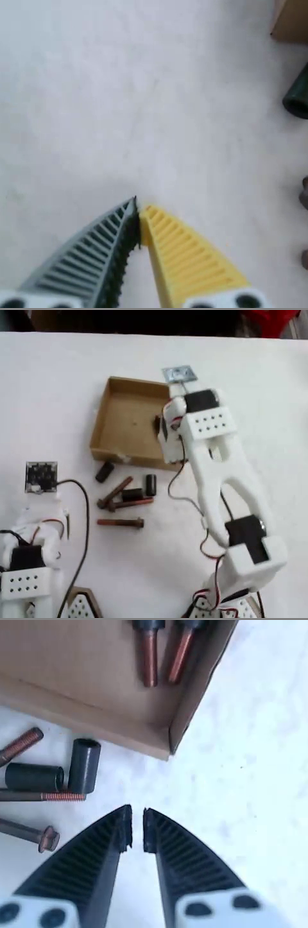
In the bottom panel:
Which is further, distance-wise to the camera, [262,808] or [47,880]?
[262,808]

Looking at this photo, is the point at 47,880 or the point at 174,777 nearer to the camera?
the point at 47,880

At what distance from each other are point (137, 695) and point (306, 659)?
0.100 metres

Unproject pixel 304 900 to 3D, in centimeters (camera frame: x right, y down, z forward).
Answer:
(12.3, 10.4, 23.9)

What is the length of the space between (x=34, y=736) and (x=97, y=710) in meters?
0.044

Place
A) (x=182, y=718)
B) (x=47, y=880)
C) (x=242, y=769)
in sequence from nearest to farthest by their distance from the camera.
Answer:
(x=47, y=880)
(x=182, y=718)
(x=242, y=769)

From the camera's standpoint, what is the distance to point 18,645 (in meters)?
0.164

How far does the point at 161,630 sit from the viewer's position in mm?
159

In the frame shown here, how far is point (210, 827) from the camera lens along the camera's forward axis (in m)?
0.213

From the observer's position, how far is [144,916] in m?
0.246

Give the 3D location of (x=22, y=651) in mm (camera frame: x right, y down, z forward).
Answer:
(-76, -70, 165)

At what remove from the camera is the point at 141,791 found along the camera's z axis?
0.203 metres

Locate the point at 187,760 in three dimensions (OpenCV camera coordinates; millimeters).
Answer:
(22, -9, 194)

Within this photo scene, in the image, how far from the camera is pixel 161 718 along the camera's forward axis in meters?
0.180

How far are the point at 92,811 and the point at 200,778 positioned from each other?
8.1cm

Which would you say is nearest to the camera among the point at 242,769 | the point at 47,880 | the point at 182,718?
the point at 47,880

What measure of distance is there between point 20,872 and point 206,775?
166 millimetres

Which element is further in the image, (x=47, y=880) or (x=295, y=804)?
(x=295, y=804)

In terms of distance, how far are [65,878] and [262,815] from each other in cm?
16.1

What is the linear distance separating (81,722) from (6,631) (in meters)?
0.077

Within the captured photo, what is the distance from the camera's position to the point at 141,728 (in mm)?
165

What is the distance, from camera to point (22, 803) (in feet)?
0.679

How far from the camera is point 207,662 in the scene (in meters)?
0.145
